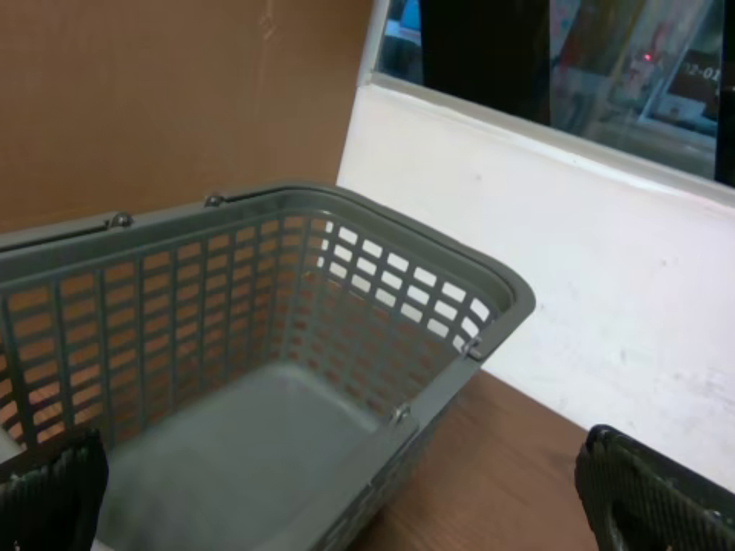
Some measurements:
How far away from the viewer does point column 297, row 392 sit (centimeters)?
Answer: Depth: 63.3cm.
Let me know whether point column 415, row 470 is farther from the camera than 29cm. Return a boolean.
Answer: True
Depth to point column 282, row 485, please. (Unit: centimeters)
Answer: Approximately 51.3cm.
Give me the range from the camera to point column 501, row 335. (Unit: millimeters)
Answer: Approximately 384mm.
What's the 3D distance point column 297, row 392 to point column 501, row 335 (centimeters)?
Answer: Roughly 33.1cm.
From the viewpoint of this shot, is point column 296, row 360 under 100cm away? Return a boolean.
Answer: True
